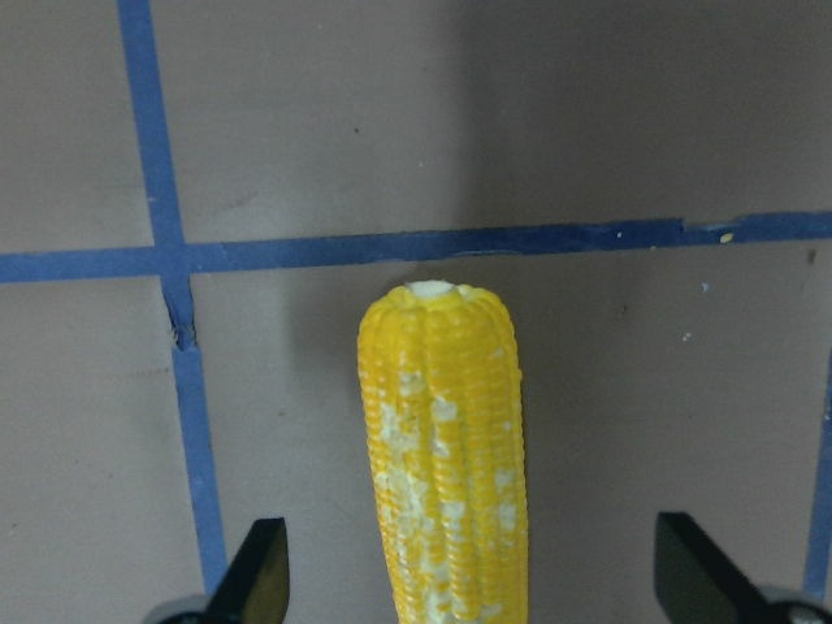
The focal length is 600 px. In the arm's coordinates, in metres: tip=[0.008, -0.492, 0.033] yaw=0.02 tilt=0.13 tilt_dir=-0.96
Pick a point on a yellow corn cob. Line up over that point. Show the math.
Yellow corn cob: pixel (437, 350)
Where the gripper would land: (458, 500)
Error right in the image ≈ -0.005 m
Error up in the image ≈ 0.045 m
Image right, in the arm's axes = (cos(yaw), sin(yaw)) = (cos(0.02), sin(0.02)) = (1.000, 0.020)
Image up, in the arm's axes = (-sin(yaw), cos(yaw)) = (-0.020, 1.000)
Move = error right * image right + error up * image up = -0.005 * (1.000, 0.020) + 0.045 * (-0.020, 1.000) = (-0.006, 0.045) m
Target = tip + move = (0.008, -0.492) + (-0.006, 0.045) = (0.002, -0.447) m
Length of the move = sqrt((-0.006)^2 + 0.045^2) = 0.045 m
Lined up to begin with (within 0.02 m)? 0.045 >= 0.02, so no
